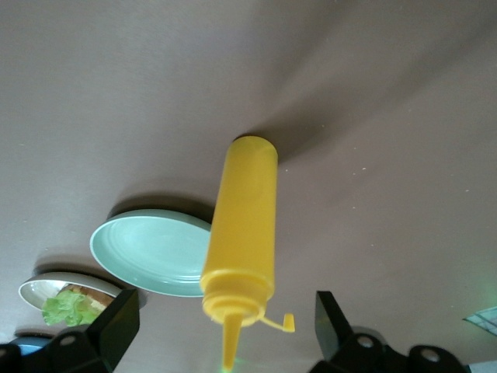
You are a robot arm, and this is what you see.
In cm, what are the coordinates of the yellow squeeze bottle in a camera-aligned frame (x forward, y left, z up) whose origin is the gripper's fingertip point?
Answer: (0.4, -0.3, 0.9)
